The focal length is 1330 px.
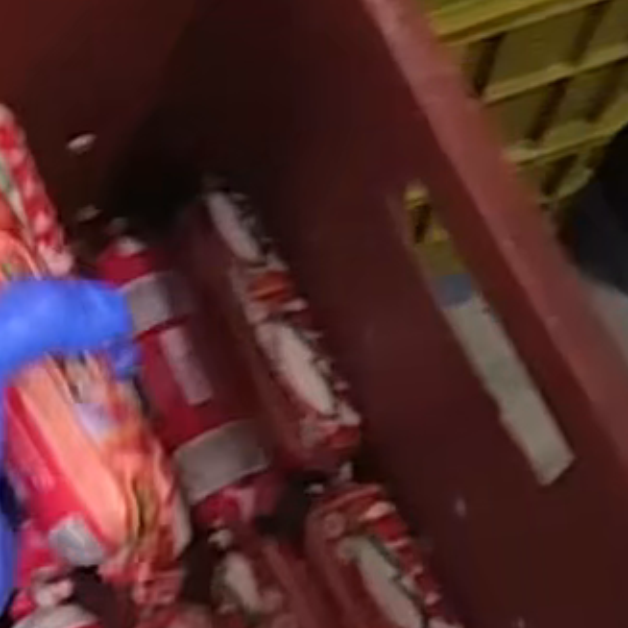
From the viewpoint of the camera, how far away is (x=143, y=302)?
0.560 metres

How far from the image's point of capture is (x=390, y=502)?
0.554 meters

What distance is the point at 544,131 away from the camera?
1.033m

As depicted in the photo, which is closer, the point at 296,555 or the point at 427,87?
the point at 427,87

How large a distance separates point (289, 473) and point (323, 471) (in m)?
0.014

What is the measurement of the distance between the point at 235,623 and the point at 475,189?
22.8 cm

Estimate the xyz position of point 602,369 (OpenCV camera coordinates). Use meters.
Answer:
(0.078, 0.015, 0.368)

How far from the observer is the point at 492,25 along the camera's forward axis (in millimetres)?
839

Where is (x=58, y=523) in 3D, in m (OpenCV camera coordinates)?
(-0.071, 0.058, 0.371)

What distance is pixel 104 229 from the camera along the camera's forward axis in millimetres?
600

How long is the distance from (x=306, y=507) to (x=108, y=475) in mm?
203

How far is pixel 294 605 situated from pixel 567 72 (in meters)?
0.550

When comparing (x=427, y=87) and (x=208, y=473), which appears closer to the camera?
(x=427, y=87)

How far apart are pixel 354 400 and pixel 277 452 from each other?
4.0 cm

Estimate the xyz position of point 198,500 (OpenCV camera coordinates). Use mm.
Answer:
(-47, 76, 546)

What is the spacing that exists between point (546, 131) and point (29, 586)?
24.77 inches

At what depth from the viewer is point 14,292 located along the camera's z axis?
365 mm

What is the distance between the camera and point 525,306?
0.382 meters

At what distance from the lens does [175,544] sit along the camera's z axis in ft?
1.767

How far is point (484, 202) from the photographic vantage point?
1.264ft
